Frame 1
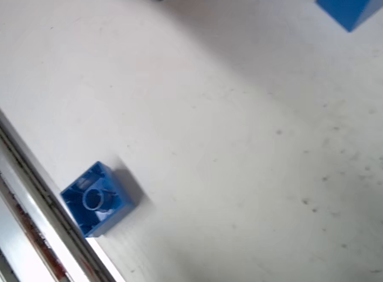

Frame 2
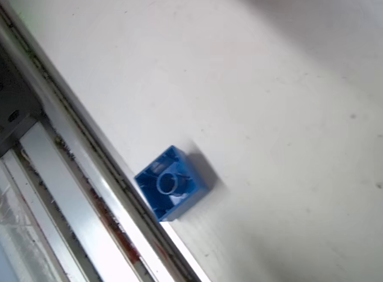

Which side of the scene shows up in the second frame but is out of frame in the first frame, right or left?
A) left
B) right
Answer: A
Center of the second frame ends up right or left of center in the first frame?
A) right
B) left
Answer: B
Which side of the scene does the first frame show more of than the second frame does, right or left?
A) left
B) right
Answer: B
